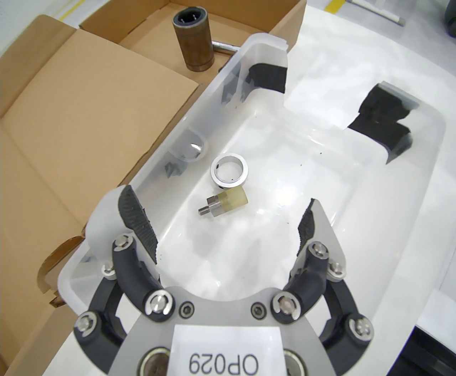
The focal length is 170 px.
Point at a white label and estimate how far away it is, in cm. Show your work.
Position in the image: (223, 355)
Edges: (170, 350), (283, 350)
Apparent size = 283 - 170 = 113 px
True size ≈ 3.2 cm
Depth = focal length × true size / apparent size = 170 × 3.2 / 113 = 4.8 cm
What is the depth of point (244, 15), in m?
0.291
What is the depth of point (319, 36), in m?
0.282
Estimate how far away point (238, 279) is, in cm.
19.9
